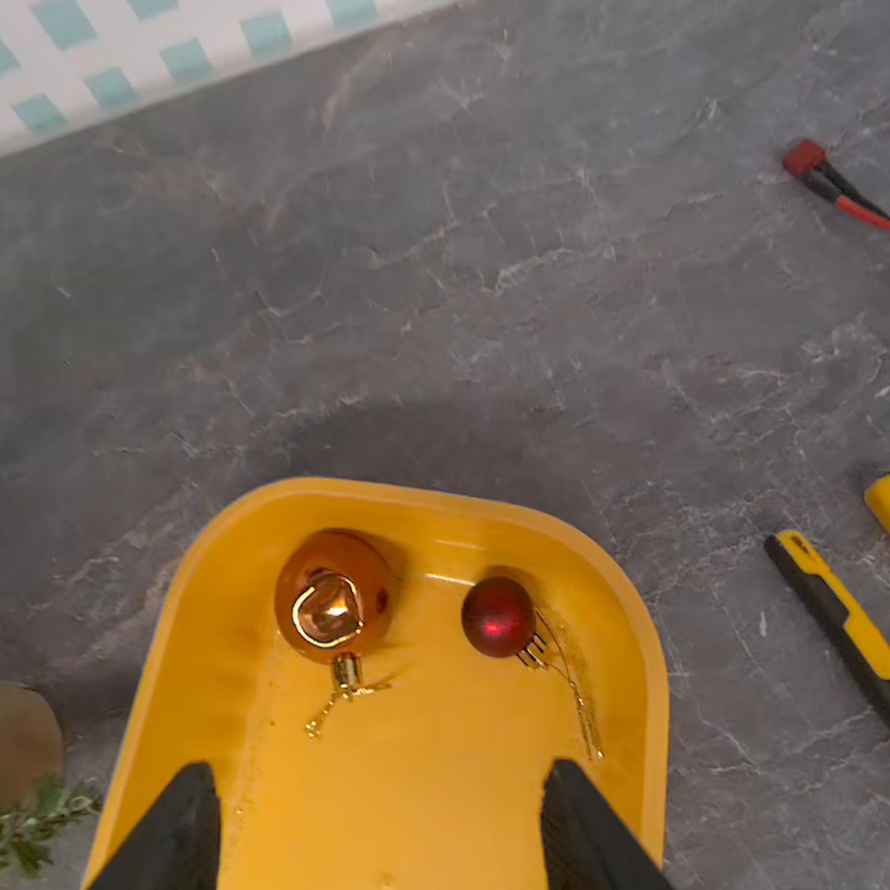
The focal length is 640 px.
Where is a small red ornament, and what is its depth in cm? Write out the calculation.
Pixel: (497, 606)
Edges: (462, 616), (535, 616)
Span in pixels = 535 - 462 = 73 px
Physical span ≈ 2.6 cm
Distance from the camera = focal length × physical span / span in pixels = 640 × 2.6 / 73 = 22.8 cm
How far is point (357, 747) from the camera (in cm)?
25.1
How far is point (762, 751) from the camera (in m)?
0.220
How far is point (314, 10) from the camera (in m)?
0.426
